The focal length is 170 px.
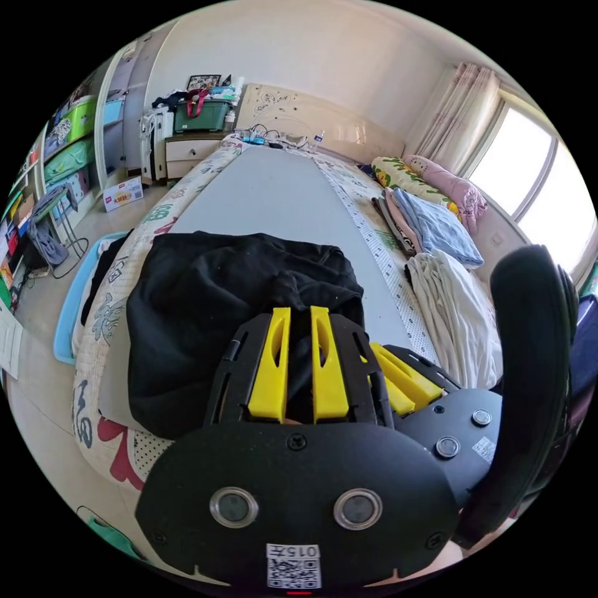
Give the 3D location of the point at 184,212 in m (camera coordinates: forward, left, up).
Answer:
(0.337, 0.290, 0.227)

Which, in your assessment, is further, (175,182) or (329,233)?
(175,182)

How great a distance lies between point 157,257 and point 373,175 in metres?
2.09

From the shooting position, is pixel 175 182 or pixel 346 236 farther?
pixel 175 182

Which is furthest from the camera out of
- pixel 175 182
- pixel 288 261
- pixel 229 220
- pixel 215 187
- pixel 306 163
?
pixel 175 182

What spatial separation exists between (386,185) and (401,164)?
38.5cm

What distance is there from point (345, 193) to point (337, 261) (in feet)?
2.19

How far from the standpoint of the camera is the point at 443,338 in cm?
35.5

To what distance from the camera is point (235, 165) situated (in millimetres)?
617

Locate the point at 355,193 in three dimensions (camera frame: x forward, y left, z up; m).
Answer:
(0.830, -0.303, 0.620)

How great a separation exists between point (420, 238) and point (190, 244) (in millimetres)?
706

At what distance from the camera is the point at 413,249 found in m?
0.54

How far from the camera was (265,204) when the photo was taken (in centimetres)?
44.4

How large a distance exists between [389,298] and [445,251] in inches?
16.37

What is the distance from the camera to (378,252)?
485 millimetres

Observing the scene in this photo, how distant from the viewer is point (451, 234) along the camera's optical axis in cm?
53.2

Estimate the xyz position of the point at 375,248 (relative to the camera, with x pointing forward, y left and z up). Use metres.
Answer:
(0.490, -0.225, 0.171)

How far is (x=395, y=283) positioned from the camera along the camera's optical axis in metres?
0.43

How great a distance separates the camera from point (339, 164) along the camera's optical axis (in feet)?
4.50

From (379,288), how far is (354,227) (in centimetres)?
26.9

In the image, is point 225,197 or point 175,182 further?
point 175,182

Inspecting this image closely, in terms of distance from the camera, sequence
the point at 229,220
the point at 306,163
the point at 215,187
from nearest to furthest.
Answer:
1. the point at 229,220
2. the point at 215,187
3. the point at 306,163

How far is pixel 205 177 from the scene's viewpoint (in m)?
0.52
